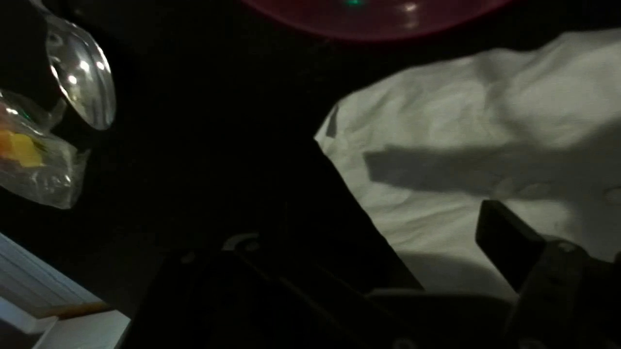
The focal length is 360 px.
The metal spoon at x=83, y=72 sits 19cm from the camera.
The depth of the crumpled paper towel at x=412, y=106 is 18cm.
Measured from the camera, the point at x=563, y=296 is 9cm away.
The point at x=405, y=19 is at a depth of 14cm.
